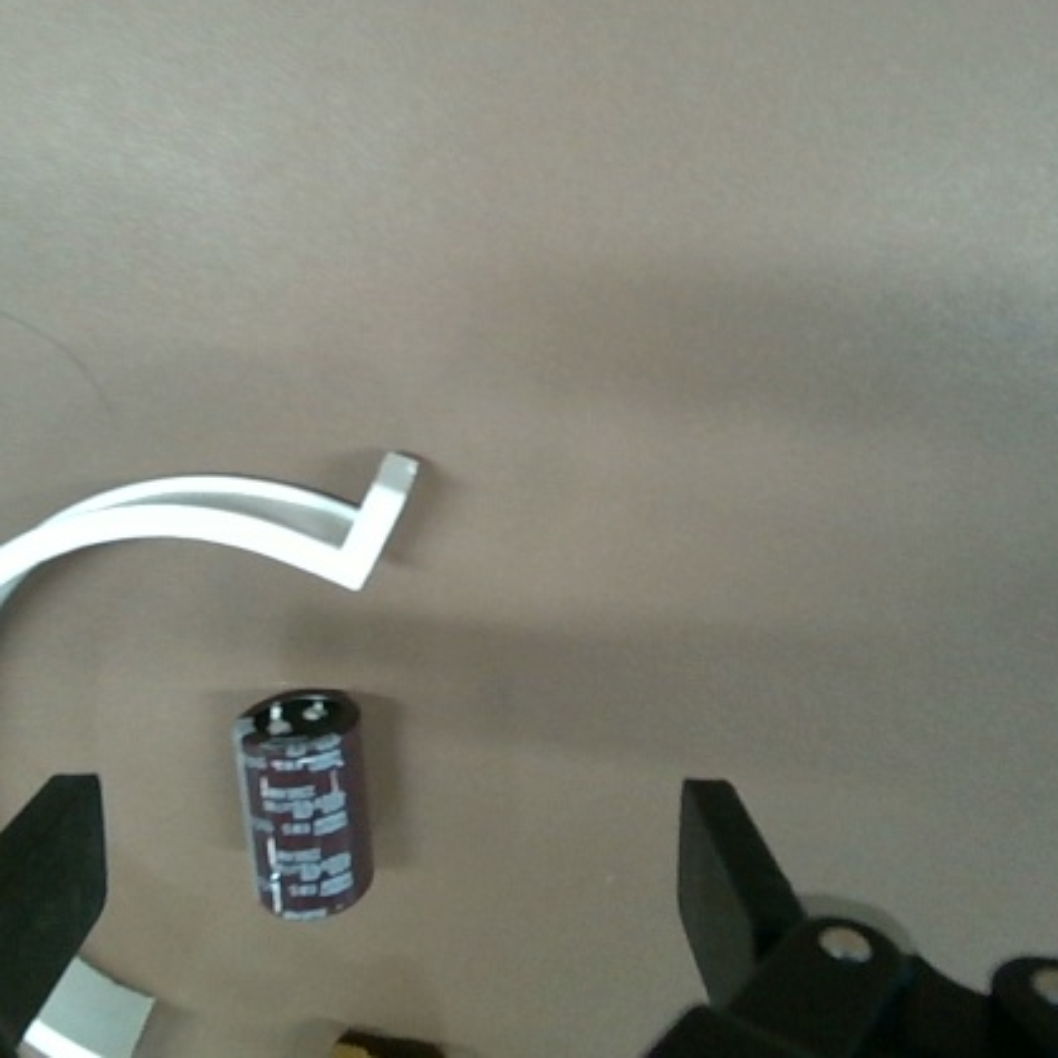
### At which pixel can you see the dark capacitor, and how far away, in centimeters?
(309,806), 22.4 cm

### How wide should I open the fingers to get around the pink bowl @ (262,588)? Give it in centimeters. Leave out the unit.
Not in view

